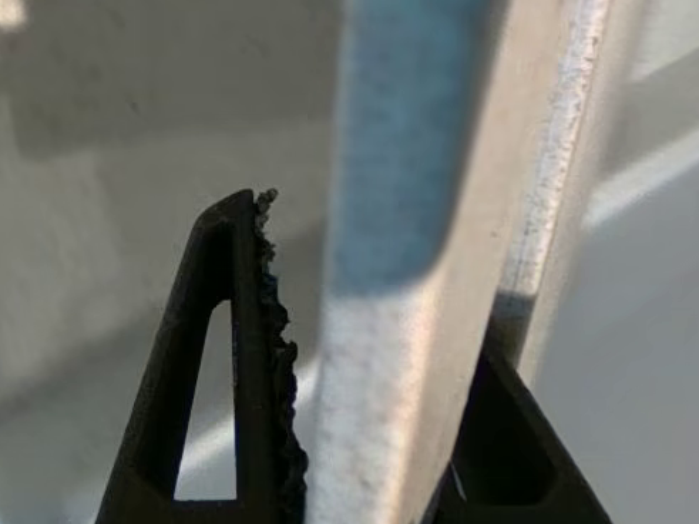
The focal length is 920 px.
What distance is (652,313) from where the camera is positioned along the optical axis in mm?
363

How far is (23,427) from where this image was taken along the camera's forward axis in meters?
0.272

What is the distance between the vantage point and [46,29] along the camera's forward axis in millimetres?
207

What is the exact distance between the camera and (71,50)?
0.214 metres

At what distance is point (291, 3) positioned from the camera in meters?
0.247

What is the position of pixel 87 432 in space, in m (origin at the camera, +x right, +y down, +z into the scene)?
(-0.082, 0.053, 0.277)

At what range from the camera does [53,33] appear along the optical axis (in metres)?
0.209

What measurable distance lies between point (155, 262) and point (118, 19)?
8.1 centimetres

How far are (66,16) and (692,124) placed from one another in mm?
293

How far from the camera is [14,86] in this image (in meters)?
0.212

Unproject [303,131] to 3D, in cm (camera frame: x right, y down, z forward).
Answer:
(-1.5, -4.0, 27.9)

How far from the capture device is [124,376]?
29.1cm

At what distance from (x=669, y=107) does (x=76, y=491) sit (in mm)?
300

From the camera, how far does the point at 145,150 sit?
0.244 meters

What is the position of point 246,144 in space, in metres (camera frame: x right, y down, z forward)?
(-0.031, -0.034, 0.266)

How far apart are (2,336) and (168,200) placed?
2.49 inches

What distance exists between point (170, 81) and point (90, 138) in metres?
0.026
